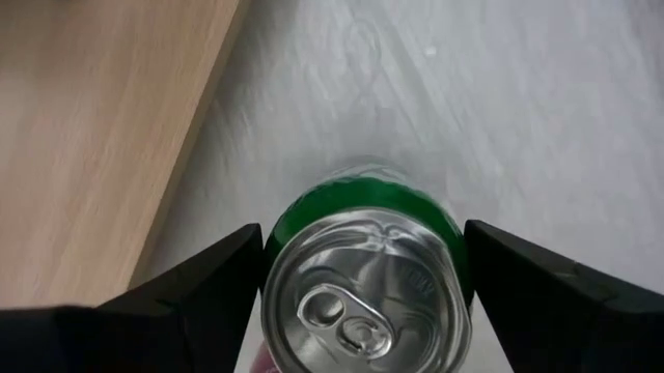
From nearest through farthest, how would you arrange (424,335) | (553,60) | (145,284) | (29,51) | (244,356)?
1. (145,284)
2. (424,335)
3. (29,51)
4. (553,60)
5. (244,356)

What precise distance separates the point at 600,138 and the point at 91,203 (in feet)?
0.921

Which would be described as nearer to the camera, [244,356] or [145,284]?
[145,284]

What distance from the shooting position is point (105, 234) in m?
0.172

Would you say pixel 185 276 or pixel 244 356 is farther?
pixel 244 356

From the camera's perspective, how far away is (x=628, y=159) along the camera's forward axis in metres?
0.194

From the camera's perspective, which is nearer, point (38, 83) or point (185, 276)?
point (185, 276)

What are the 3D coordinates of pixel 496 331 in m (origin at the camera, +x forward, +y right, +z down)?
(0.092, 0.045, 0.040)

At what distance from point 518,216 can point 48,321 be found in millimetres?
220

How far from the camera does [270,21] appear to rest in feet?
0.646

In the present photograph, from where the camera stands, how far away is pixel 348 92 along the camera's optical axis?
0.199m

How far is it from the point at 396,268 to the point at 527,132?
15.6 cm

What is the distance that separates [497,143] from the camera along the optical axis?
0.198m

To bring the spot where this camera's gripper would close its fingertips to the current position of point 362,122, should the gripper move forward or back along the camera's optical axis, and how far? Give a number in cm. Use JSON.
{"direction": "forward", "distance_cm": 9.2}

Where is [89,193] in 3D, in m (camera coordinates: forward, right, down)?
(0.170, -0.123, 0.003)

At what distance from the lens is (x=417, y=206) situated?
9.3cm

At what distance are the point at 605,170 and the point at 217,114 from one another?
23.3 centimetres

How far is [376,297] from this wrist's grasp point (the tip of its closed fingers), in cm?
2.5

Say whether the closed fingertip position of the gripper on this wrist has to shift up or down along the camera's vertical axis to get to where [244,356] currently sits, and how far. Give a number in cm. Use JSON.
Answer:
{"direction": "down", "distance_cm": 9.6}

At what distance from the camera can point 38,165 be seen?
170 mm

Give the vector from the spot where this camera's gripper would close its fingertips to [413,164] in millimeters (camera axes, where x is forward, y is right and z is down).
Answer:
(93, 38, -32)

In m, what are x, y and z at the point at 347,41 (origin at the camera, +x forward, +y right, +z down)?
(0.196, 0.009, -0.084)

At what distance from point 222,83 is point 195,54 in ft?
0.155

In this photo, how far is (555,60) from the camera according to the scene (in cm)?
18.9

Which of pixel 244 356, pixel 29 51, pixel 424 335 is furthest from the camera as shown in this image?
pixel 244 356

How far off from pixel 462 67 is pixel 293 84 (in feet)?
0.323

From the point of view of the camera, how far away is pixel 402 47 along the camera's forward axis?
194mm
